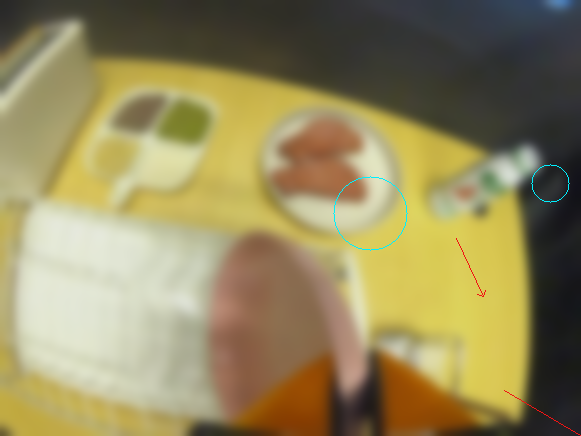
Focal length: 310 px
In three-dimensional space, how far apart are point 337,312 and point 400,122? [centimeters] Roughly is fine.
47 centimetres

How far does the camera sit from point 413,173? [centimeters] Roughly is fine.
46 centimetres

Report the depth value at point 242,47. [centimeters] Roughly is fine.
39 centimetres

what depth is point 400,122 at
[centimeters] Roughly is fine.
49 centimetres

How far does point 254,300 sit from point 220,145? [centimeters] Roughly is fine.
25 centimetres

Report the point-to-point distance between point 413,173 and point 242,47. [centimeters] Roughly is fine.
35 centimetres

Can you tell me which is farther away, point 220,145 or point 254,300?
Point 220,145

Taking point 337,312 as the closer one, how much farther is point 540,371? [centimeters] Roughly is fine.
40 centimetres

